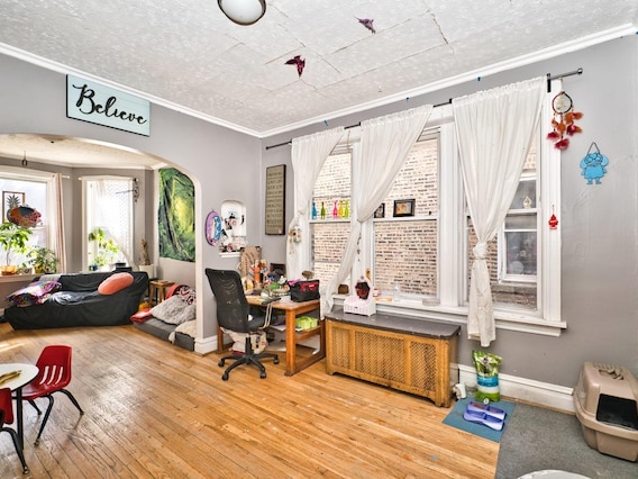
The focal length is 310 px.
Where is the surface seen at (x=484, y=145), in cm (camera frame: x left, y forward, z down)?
(-146, 267, -82)

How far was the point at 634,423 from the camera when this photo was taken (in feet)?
6.12

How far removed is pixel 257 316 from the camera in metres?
3.71

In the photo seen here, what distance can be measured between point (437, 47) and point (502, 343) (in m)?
2.52

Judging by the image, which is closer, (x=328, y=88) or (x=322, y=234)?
(x=328, y=88)

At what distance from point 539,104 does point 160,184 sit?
251 inches

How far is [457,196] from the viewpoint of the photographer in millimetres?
2890

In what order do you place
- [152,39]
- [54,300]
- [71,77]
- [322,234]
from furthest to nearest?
[54,300]
[322,234]
[71,77]
[152,39]

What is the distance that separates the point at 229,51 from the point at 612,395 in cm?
363

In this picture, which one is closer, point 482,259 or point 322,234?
point 482,259

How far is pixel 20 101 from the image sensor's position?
103 inches

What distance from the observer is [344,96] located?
3315 millimetres

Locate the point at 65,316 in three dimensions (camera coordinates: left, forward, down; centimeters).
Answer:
(397, 508, 121)

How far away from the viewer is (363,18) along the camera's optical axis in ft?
6.95

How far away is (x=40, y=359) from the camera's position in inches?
98.0

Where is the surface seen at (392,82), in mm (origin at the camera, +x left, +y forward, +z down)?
(-720, 2992, -1522)

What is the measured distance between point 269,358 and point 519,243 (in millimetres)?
2814

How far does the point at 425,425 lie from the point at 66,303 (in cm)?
556

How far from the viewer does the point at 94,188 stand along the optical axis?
21.8 feet

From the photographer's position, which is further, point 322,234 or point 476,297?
point 322,234

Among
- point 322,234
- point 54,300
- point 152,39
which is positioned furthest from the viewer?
point 54,300

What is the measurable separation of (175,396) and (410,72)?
3626 millimetres

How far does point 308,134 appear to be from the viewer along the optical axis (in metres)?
4.01
